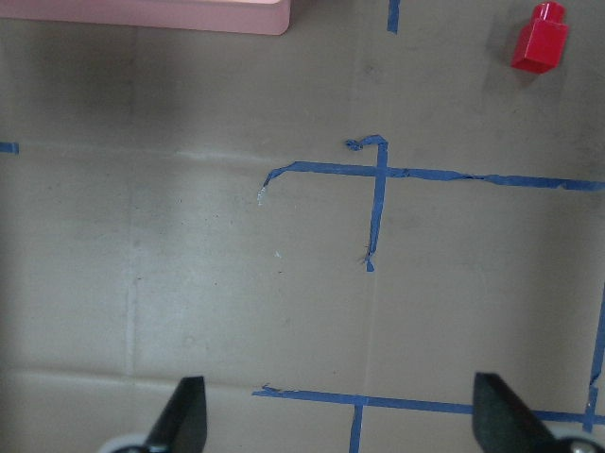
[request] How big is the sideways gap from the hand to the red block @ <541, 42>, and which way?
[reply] Right: 7.7in.
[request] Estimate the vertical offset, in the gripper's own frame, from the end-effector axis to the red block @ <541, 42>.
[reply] Up: 7.8in.
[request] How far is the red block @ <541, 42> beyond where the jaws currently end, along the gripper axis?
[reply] 9.9in.
